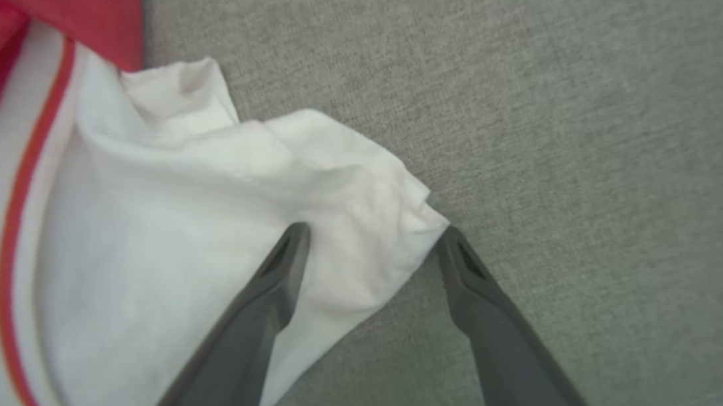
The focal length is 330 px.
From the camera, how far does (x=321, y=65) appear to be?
106mm

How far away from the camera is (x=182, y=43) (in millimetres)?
110

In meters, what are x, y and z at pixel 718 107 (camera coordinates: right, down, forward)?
(0.106, -0.028, 0.091)

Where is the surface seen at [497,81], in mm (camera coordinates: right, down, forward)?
(42, -38, 100)

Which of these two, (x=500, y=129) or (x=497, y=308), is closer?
(x=497, y=308)

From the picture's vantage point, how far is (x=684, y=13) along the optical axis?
0.300ft

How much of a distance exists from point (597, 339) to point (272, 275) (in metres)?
0.103

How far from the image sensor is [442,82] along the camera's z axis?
10.2 centimetres

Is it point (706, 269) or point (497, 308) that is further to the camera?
point (706, 269)

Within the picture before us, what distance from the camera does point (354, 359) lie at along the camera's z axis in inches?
4.57

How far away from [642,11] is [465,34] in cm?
5.3

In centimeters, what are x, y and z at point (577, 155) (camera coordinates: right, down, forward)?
(6.7, -1.5, 9.9)

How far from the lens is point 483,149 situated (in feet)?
0.336

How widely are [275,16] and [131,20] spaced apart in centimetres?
4.9

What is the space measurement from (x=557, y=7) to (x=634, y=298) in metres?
0.093

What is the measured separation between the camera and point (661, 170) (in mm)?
96

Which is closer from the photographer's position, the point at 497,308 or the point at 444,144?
the point at 497,308

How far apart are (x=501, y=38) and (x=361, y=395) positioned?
0.130 metres

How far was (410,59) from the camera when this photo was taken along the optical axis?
0.103 meters

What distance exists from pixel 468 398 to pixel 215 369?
90 mm

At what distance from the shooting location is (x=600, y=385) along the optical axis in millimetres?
102
